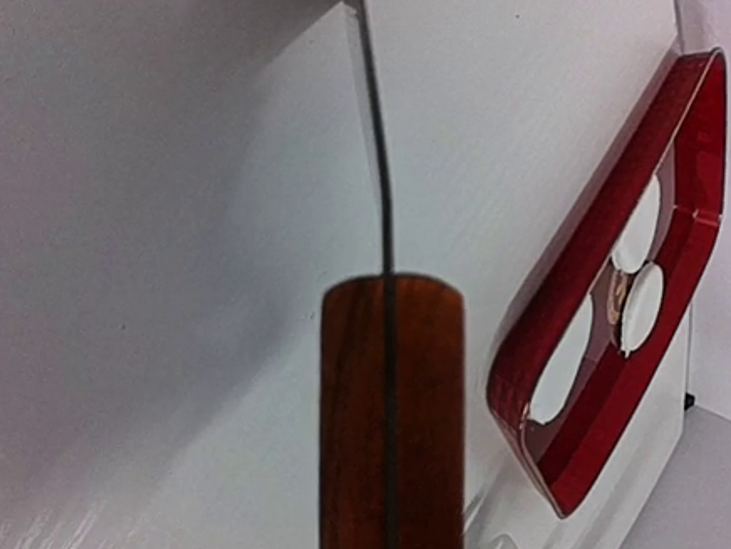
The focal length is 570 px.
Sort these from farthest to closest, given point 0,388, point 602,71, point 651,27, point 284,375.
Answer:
point 651,27 > point 602,71 > point 284,375 > point 0,388

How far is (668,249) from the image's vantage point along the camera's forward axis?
1.106ft

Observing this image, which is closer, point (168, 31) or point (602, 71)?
point (168, 31)

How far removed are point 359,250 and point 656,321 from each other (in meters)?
0.268

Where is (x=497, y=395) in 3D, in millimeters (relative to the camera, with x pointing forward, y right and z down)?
(200, 48, 44)

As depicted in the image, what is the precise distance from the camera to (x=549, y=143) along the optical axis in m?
0.184

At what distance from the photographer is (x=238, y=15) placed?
0.095 metres

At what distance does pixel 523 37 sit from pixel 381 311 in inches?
5.12

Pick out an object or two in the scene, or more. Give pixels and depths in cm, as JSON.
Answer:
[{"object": "blade", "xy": [373, 108], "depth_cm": 12.5}]

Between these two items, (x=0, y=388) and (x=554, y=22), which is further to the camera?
(x=554, y=22)

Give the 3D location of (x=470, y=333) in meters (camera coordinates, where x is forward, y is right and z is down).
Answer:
(0.184, 0.034, 0.019)

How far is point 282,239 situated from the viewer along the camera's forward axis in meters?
0.119

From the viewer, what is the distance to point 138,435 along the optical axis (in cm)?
10.6

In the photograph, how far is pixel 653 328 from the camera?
0.327m

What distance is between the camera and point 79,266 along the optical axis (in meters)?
0.089

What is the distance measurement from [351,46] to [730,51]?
0.299 metres

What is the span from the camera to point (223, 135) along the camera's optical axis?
0.102 metres

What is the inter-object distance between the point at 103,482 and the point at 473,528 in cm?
18.8
